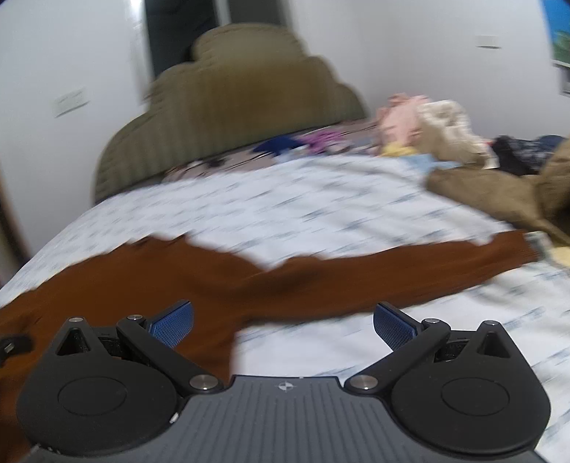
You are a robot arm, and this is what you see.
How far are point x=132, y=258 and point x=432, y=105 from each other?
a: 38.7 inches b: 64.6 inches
a
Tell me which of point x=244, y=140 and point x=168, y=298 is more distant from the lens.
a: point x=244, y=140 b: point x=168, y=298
a
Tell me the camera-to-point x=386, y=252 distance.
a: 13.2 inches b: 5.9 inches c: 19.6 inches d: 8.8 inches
a
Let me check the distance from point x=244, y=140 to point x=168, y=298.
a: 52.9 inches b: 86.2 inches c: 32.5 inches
a
